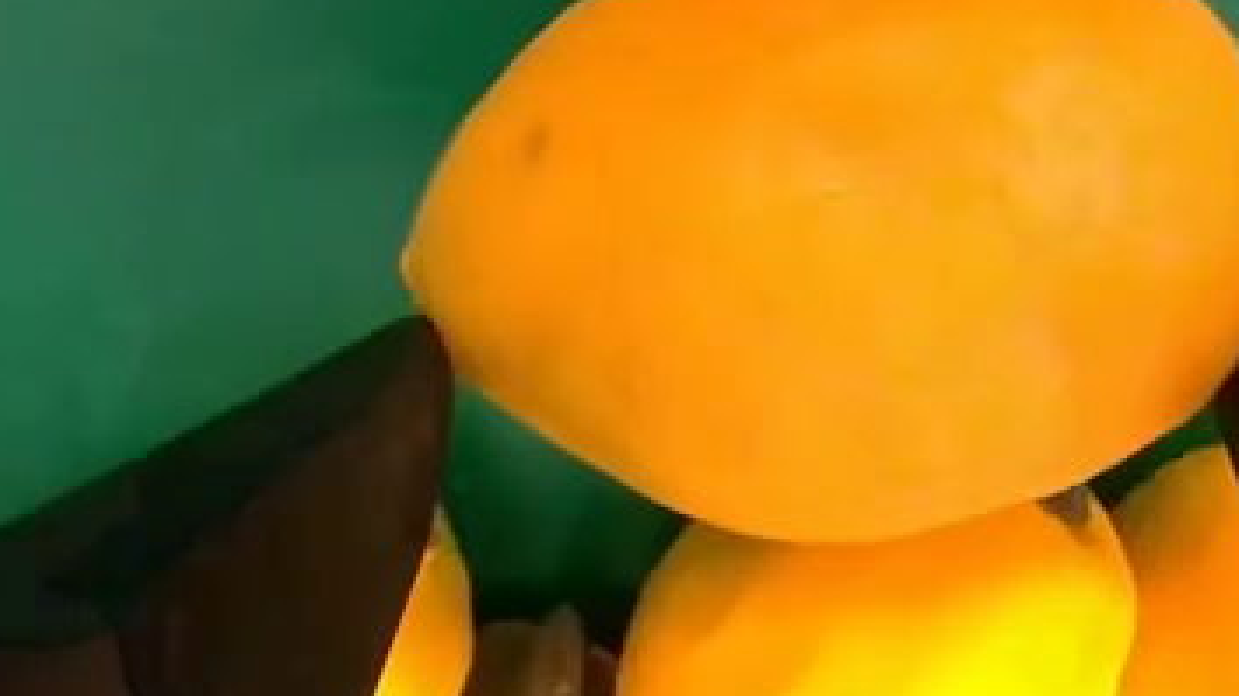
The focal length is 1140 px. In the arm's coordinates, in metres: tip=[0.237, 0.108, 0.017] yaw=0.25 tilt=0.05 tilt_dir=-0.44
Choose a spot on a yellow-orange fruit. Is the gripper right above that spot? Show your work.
Yellow-orange fruit: pixel (848, 229)
Going straight down, the gripper lands at: (865, 381)
Gap right in the picture ≈ -0.004 m
Gap up in the picture ≈ 0.024 m
Picture right, in the arm's axes = (cos(yaw), sin(yaw)) = (cos(0.25), sin(0.25)) = (0.969, 0.247)
Picture up, in the arm's axes = (-sin(yaw), cos(yaw)) = (-0.247, 0.969)
Move = gap right × picture right + gap up × picture up = -0.004 × (0.969, 0.247) + 0.024 × (-0.247, 0.969) = (-0.010, 0.022) m
Goal = tip + move = (0.237, 0.108) + (-0.010, 0.022) = (0.227, 0.130) m
Length of the move = √((-0.010)² + 0.022²) = 0.024 m
Lined up (within 0.02 m)? 0.024 ≥ 0.02, so no
